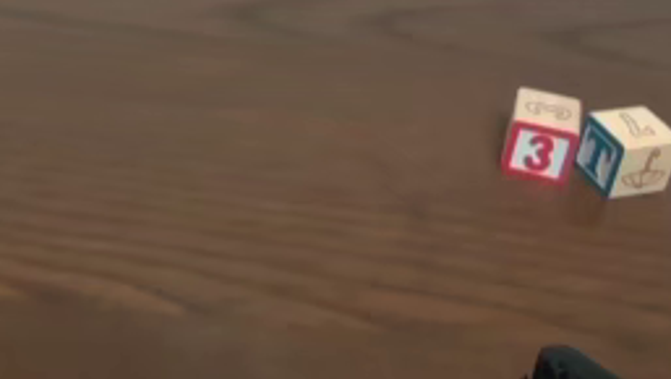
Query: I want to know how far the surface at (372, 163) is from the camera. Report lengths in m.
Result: 0.413
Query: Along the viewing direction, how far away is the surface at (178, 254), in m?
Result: 0.348
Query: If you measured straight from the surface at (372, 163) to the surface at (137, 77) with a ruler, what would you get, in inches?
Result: 5.4
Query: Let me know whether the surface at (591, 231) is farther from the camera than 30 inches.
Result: no
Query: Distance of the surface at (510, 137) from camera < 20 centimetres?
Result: no
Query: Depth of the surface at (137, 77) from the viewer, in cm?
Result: 45.1
